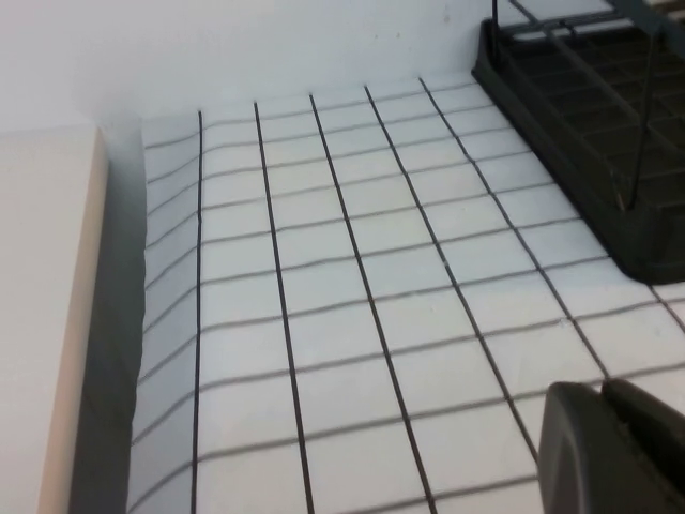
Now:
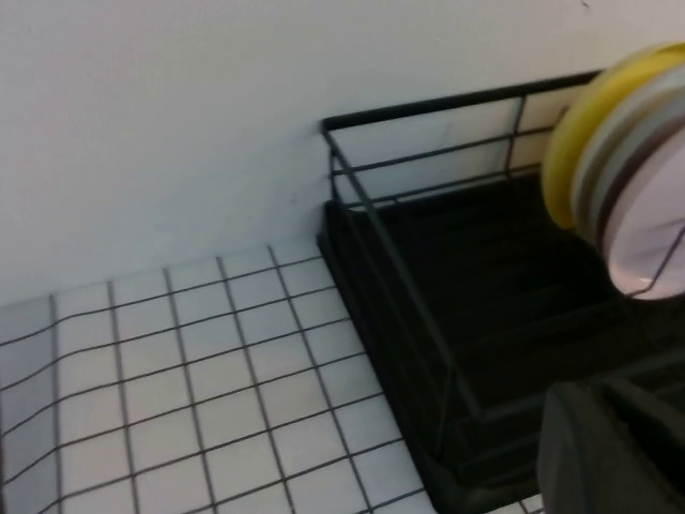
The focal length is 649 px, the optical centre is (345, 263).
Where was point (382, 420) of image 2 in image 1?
[554, 203]
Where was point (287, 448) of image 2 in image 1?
[440, 220]
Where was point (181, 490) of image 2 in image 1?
[323, 245]
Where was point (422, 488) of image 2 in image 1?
[605, 256]
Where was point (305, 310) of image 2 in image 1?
[459, 122]
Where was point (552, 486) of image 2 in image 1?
on the gripper
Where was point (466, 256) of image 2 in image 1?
[649, 74]
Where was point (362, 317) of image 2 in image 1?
[526, 115]
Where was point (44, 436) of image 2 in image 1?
[186, 203]
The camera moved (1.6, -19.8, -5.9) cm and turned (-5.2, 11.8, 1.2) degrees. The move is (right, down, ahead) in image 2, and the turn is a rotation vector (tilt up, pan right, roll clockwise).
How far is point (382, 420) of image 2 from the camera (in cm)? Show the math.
In image 1: (554, 203)
Lens distortion: small
Corrected for the turn = (554, 203) rotated by (5.2, -11.8, -1.2) degrees = (414, 144)
Disparity in y = 144 − 420 = -276 px
Pixels from centre = 144 − 263 = -119 px
Depth = (focal length × move down − pixels from centre × move ahead) / disparity = (649 × (-19.8) − (-119) × (-5.9)) / (-276) = (-12850.2 − 702.1) / (-276) = -13552.3 / (-276) = 49.1 cm
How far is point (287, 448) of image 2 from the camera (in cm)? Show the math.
In image 1: (440, 220)
Lens distortion: small
Corrected for the turn = (440, 220) rotated by (5.2, -11.8, -1.2) degrees = (304, 160)
Disparity in y = 160 − 448 = -288 px
Pixels from centre = 160 − 263 = -103 px
Depth = (focal length × move down − pixels from centre × move ahead) / disparity = (649 × (-19.8) − (-103) × (-5.9)) / (-288) = (-12850.2 − 607.7) / (-288) = -13457.9 / (-288) = 46.7 cm
